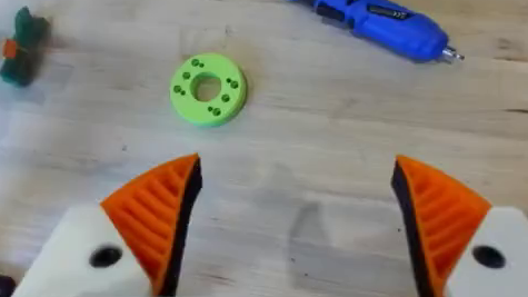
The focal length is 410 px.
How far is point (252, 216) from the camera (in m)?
0.473
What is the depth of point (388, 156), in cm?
46.9
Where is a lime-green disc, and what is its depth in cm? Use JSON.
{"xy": [209, 114], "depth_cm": 48.4}
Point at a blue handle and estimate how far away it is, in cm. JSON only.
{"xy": [379, 20], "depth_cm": 45.8}
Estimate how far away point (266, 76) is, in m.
0.507
